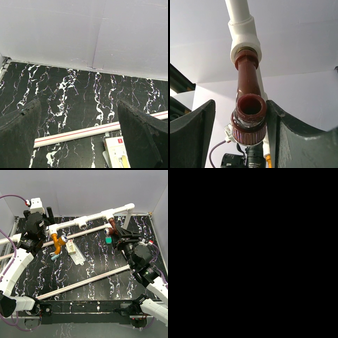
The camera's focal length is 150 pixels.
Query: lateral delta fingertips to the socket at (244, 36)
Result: Right 0.005m.
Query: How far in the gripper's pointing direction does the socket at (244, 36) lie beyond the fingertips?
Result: 0.077m.
